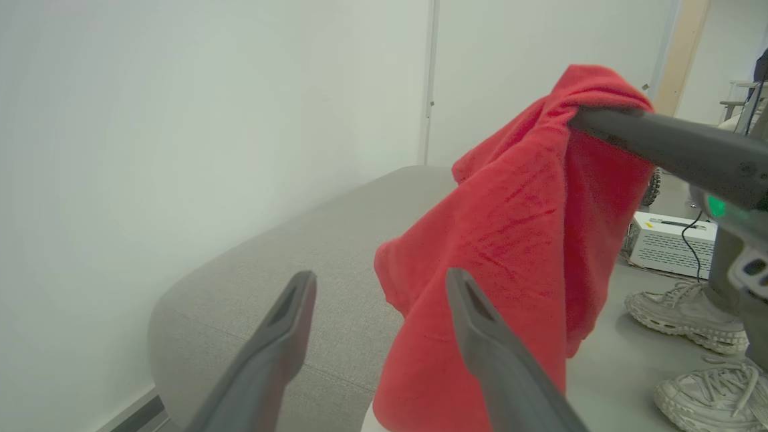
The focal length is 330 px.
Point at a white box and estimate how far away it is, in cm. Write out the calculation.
Pixel: (671, 244)
Endpoints: (663, 271), (675, 217)
Apparent span = sqrt((675 - 663)**2 + (271 - 217)**2) = 55 px
Physical span ~ 20.0 cm
Distance from the camera = focal length * physical span / apparent span = 330 * 20.0 / 55 = 120.0 cm
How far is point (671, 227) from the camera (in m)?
1.174
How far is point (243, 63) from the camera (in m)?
0.676
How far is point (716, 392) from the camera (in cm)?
61.3
